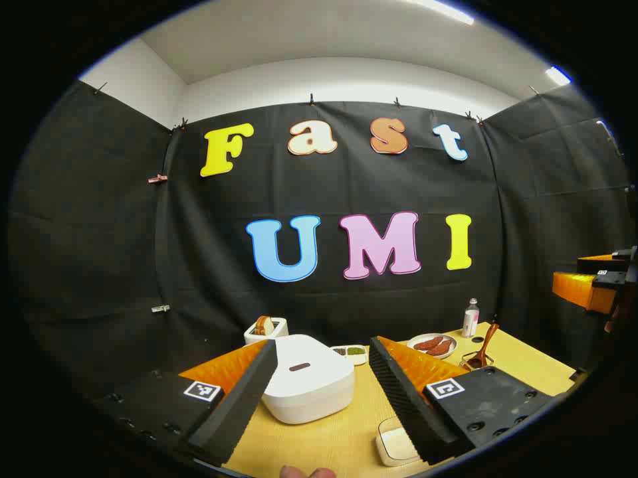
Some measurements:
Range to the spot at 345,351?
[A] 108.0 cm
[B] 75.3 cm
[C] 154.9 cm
B
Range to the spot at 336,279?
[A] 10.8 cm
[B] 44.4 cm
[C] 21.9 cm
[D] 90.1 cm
D
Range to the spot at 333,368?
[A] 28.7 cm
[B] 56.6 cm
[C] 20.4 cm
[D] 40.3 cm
D
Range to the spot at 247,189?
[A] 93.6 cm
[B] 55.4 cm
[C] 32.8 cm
A
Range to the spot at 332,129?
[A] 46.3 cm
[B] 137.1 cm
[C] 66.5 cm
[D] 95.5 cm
D
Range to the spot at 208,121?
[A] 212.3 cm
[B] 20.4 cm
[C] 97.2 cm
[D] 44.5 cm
C
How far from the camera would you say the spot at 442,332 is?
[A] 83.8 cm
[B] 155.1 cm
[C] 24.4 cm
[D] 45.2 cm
A
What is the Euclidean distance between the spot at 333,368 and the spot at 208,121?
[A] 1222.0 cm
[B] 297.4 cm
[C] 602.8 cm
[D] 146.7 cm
D
